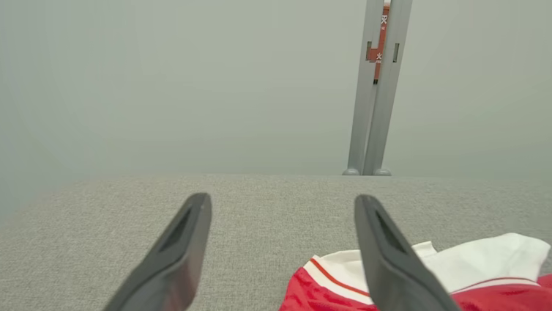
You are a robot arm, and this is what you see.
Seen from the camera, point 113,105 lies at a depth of 72.4 cm.
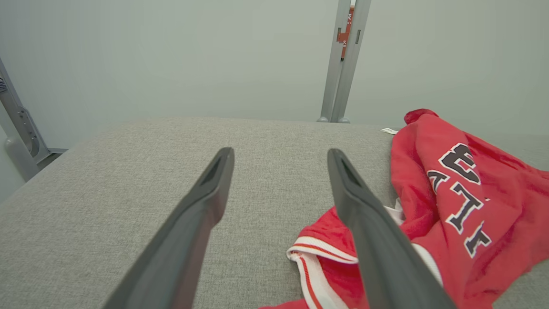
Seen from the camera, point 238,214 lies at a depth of 23.4 cm.
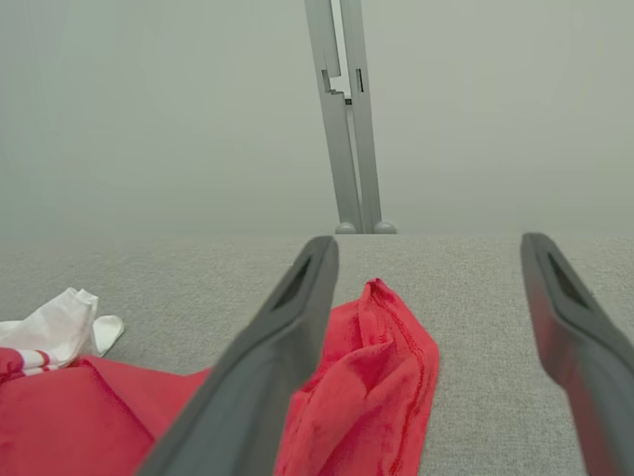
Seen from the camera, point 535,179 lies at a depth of 68.8 cm.
